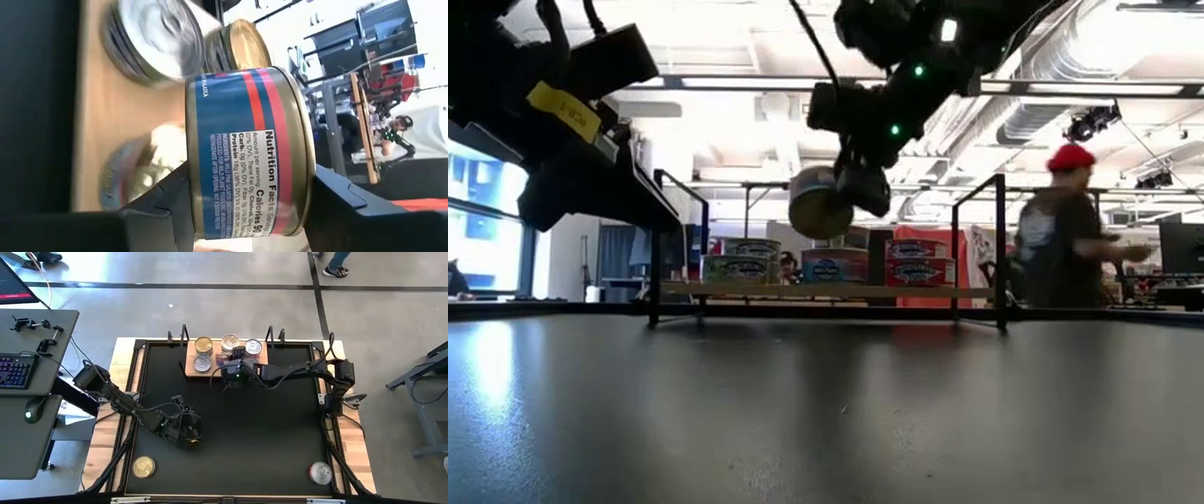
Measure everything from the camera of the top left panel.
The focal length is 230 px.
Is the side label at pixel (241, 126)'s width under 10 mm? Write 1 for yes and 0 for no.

0

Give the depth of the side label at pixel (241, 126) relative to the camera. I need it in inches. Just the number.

3.2

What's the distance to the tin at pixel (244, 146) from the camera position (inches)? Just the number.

3.1

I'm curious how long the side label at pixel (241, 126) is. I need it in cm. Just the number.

6.6

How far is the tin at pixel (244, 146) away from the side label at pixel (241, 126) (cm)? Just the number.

0.7

